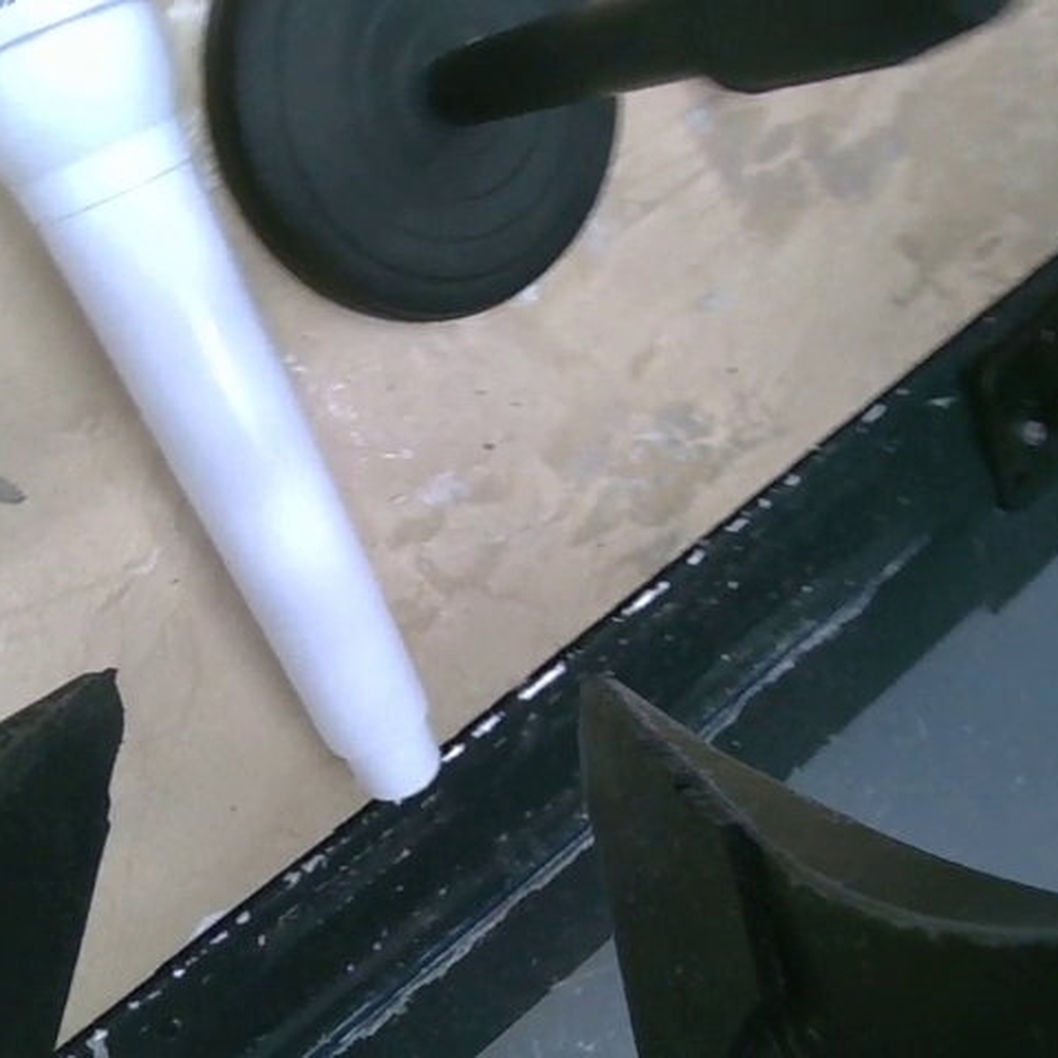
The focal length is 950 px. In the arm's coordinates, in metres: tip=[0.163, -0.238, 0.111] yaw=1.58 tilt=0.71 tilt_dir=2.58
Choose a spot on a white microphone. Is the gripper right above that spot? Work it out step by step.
White microphone: pixel (45, 71)
Spot straight below the gripper: (188, 533)
Offset right in the picture ≈ -0.031 m
Offset up in the picture ≈ 0.097 m
Picture right, in the arm's axes = (cos(yaw), sin(yaw)) = (cos(1.58), sin(1.58)) = (-0.009, 1.000)
Picture up, in the arm's axes = (-sin(yaw), cos(yaw)) = (-1.000, -0.009)
Move = offset right × picture right + offset up × picture up = -0.031 × (-0.009, 1.000) + 0.097 × (-1.000, -0.009) = (-0.097, -0.032) m
Target = tip + move = (0.163, -0.238) + (-0.097, -0.032) = (0.066, -0.270) m
Distance to move = √((-0.097)² + (-0.032)²) = 0.102 m
Lined up (within 0.02 m)? 0.102 ≥ 0.02, so no
